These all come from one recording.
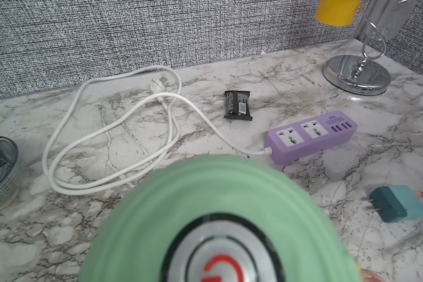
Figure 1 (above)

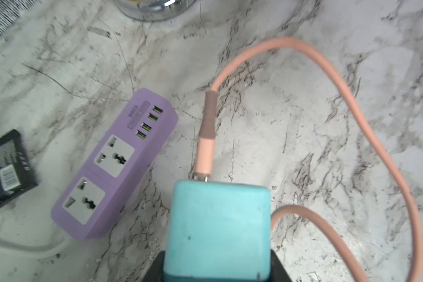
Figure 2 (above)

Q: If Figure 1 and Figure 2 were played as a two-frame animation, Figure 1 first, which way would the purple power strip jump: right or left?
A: Left.
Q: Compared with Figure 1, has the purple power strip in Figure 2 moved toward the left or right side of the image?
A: Left.
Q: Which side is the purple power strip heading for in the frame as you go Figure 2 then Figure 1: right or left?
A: Right.
